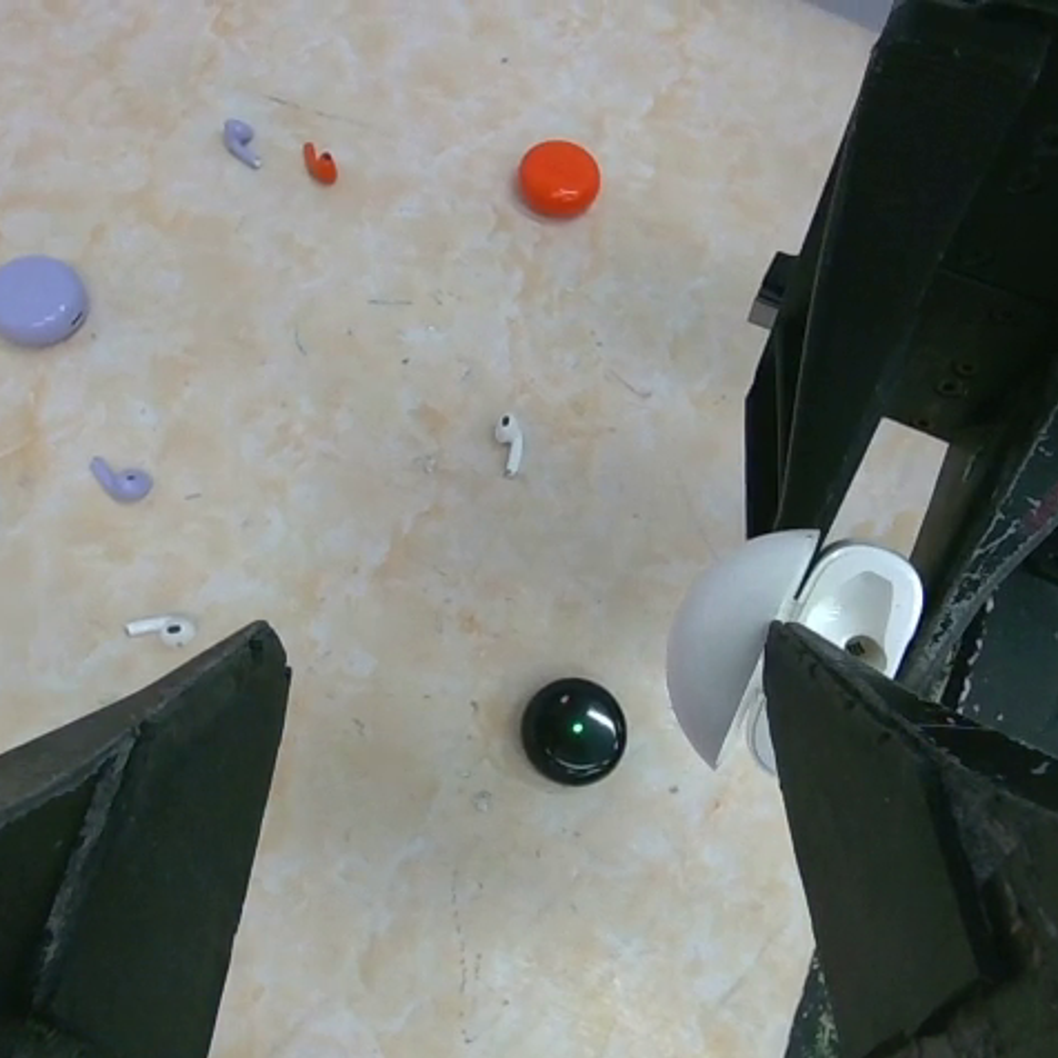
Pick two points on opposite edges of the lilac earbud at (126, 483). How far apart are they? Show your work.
True span ~ 2.9 cm
Opposite edges: (94, 474), (147, 490)
Span in the image = sqrt((147 - 94)**2 + (490 - 474)**2) = 55 px
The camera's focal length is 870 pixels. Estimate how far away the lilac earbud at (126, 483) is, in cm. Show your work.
Distance from the camera = focal length * true span / span in the image = 870 * 2.9 / 55 = 45.9 cm
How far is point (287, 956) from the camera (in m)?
0.37
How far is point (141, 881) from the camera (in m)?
0.09
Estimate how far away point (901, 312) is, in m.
0.14
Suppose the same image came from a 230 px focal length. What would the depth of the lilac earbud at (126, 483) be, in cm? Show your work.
Distance from the camera = focal length * true span / span in the image = 230 * 2.9 / 55 = 12.1 cm
